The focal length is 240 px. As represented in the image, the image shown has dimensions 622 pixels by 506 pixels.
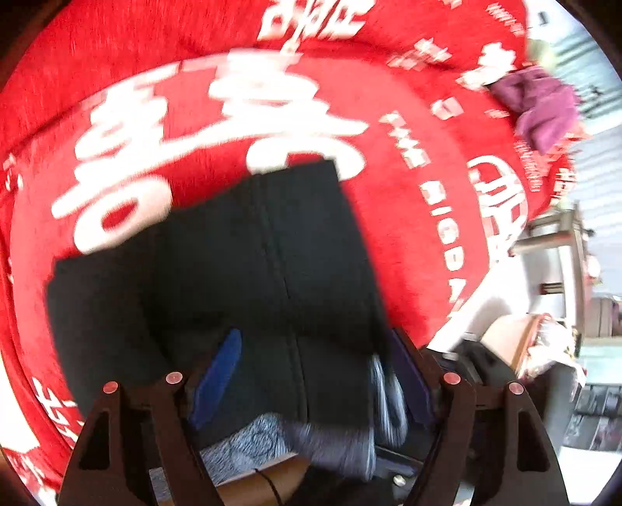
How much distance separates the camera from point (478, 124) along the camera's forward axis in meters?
0.438

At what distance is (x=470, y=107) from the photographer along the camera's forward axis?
45.3 centimetres

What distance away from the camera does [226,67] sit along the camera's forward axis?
0.866 feet

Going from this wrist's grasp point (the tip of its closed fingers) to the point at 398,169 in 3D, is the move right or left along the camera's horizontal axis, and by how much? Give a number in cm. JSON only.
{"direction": "right", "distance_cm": 11.4}

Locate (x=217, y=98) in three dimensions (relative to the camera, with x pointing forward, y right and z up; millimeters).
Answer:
(242, -124, 217)

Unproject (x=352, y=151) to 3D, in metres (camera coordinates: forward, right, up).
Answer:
(0.270, 0.049, 0.139)

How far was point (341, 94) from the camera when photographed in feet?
0.984

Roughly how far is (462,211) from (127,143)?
0.481 metres

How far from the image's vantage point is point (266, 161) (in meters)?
0.235

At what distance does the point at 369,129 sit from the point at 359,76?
0.162 metres

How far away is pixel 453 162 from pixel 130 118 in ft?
1.688

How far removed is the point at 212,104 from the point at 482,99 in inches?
32.82

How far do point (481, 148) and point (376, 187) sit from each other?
392 mm

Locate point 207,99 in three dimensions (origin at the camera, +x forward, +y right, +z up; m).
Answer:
(0.239, -0.138, 0.217)

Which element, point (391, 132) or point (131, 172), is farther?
point (391, 132)

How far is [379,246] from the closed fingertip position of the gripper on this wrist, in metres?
0.152

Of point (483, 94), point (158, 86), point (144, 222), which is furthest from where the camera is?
point (483, 94)

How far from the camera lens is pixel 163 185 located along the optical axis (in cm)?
20.1

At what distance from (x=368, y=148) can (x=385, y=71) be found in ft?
0.982

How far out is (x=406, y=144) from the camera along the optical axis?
309mm

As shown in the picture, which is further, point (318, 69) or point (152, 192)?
point (318, 69)

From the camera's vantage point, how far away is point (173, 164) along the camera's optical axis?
20.8cm

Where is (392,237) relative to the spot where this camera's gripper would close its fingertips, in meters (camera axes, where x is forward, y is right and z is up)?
(0.131, 0.090, 0.066)

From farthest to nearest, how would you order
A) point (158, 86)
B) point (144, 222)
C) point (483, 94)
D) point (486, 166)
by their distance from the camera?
point (483, 94), point (486, 166), point (158, 86), point (144, 222)

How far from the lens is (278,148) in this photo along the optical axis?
24.3 centimetres

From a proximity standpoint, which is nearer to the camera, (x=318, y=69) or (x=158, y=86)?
(x=158, y=86)
